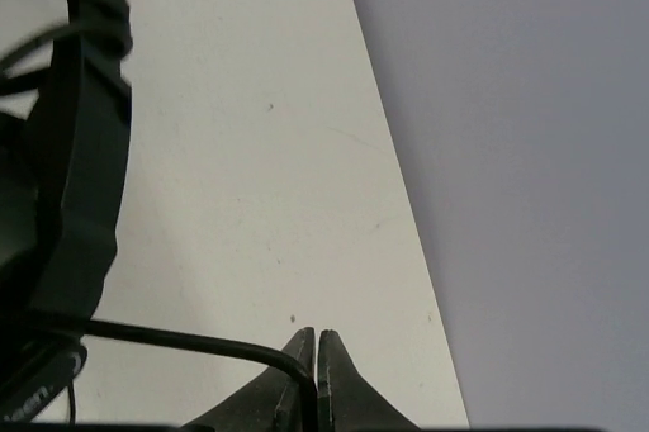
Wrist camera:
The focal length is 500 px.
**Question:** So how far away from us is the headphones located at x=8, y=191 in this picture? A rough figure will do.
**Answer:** 0.11 meters

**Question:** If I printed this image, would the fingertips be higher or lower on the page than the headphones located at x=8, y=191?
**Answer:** lower

